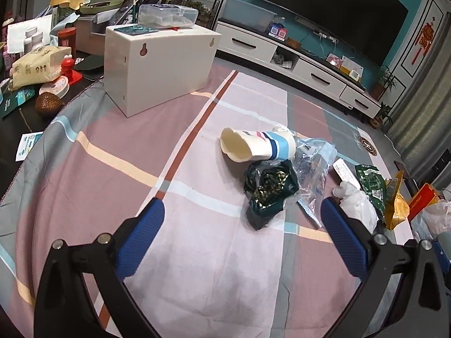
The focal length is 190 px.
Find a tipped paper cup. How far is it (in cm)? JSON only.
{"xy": [258, 146], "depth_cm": 21.3}
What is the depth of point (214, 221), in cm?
18.9
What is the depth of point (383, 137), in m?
2.094
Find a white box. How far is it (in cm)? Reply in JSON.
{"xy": [159, 60], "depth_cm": 22.9}
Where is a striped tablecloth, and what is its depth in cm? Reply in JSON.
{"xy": [193, 259], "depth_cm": 15.2}
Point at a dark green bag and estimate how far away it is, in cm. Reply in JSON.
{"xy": [269, 189], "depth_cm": 19.6}
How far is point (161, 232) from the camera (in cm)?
15.9
